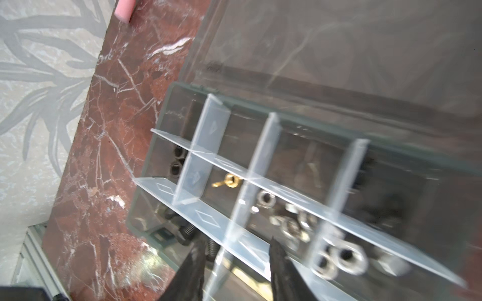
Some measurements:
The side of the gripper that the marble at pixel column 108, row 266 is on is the left.
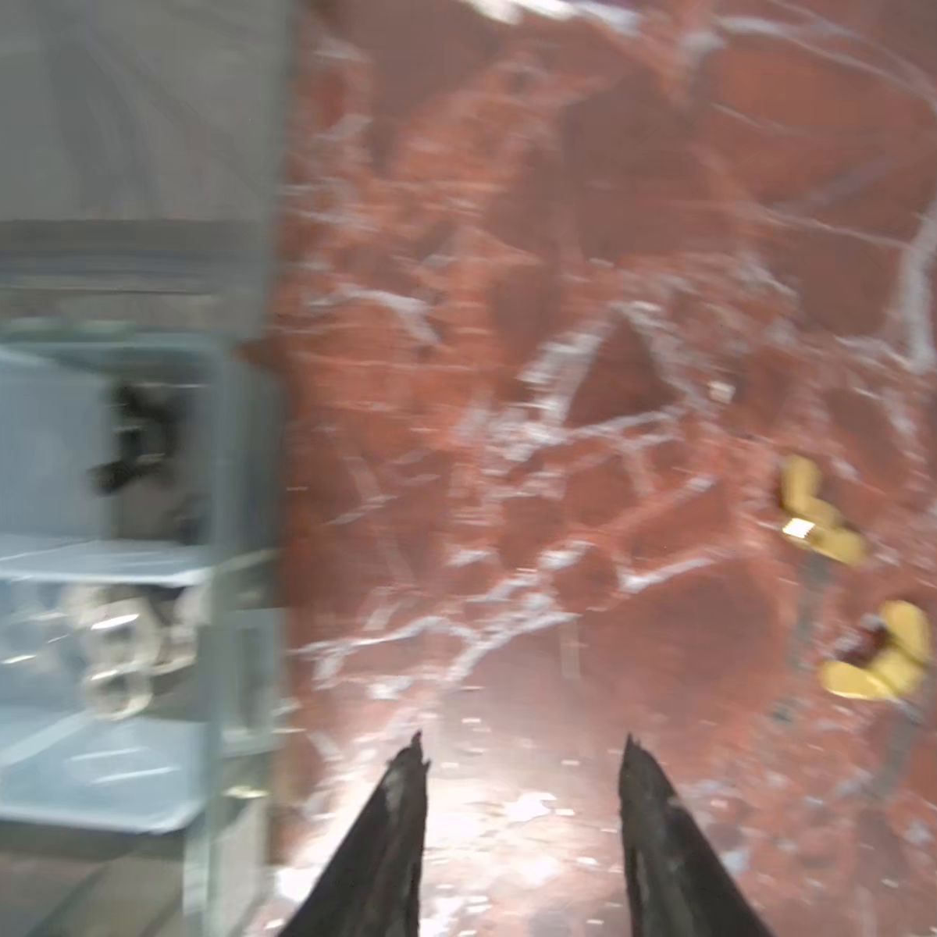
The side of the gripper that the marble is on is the right.
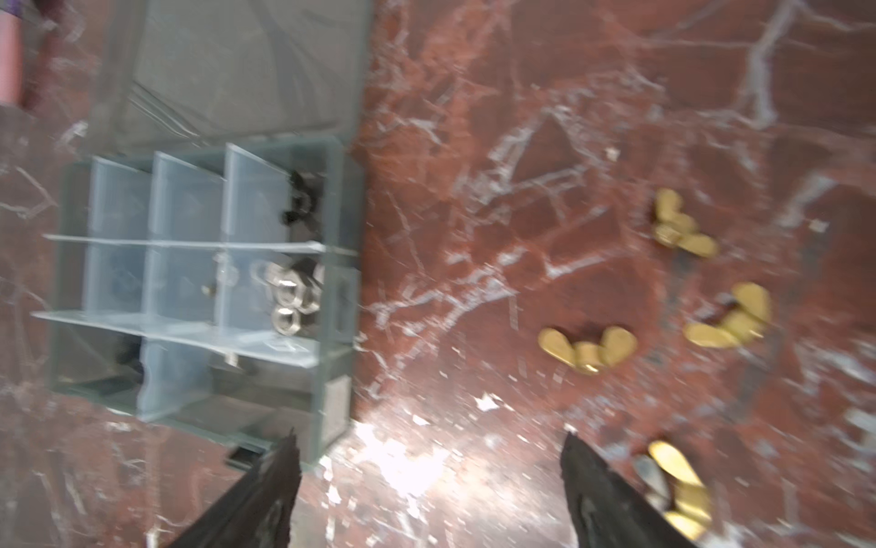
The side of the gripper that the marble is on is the right.
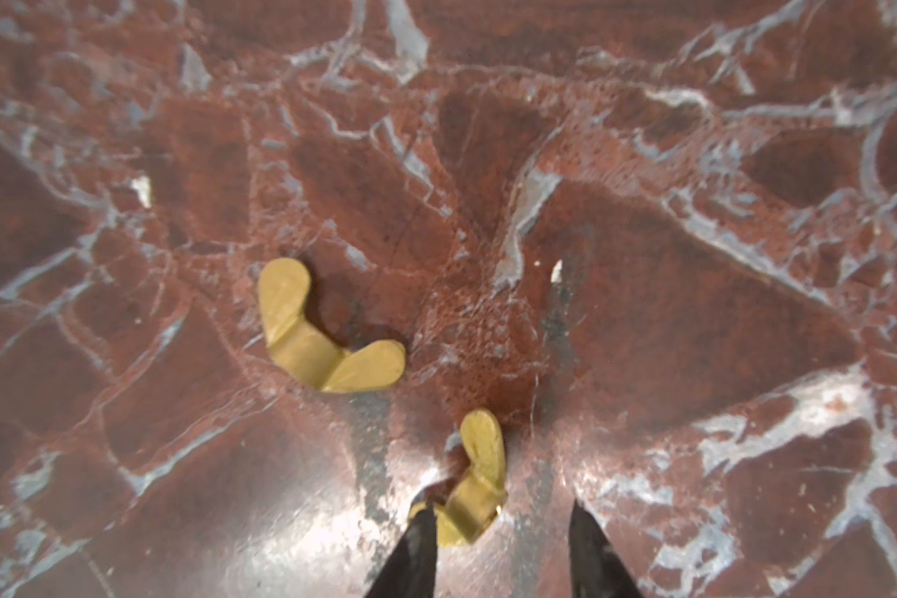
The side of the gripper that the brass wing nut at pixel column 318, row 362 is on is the left.
